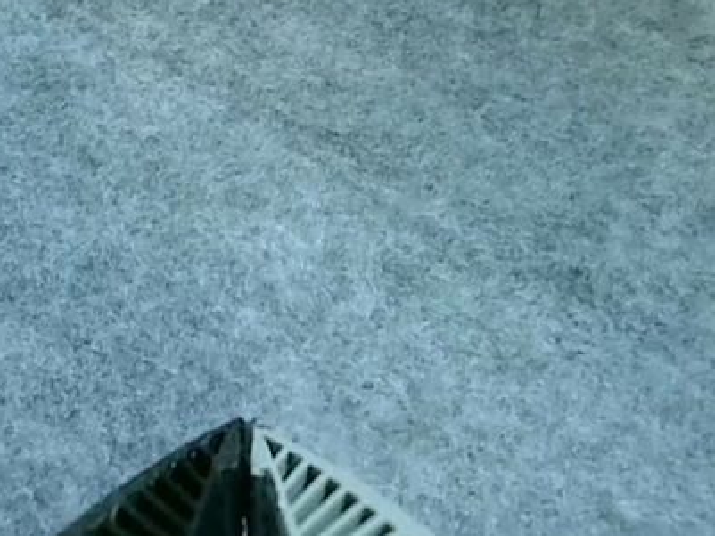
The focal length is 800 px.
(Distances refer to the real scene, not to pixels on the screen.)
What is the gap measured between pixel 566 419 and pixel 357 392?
0.153 ft

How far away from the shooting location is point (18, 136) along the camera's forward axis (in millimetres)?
195

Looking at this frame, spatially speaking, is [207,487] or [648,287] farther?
[648,287]

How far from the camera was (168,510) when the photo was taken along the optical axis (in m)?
0.104

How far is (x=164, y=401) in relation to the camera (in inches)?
6.72

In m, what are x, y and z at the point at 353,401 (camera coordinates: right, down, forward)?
(-0.001, 0.029, 0.176)

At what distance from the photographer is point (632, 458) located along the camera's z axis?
0.180 meters

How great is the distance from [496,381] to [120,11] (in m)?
0.137

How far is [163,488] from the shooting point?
10.9 cm

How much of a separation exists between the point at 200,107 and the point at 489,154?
0.074 metres

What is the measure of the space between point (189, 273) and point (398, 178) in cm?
5.7

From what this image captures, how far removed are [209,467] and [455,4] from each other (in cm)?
15.9

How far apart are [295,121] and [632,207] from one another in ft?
0.283

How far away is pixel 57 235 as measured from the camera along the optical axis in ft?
0.606

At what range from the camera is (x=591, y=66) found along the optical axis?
226 millimetres

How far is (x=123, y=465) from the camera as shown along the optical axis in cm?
16.4

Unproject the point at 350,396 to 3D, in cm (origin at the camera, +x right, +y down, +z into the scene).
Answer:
(-0.2, 2.8, 17.7)

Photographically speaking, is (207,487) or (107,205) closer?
(207,487)

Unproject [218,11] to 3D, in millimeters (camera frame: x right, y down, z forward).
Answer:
(-37, -68, 219)

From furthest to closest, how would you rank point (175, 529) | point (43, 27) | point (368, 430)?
point (43, 27), point (368, 430), point (175, 529)

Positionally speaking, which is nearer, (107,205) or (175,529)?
(175,529)

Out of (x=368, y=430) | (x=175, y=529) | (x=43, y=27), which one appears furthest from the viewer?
(x=43, y=27)

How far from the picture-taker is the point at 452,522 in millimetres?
168
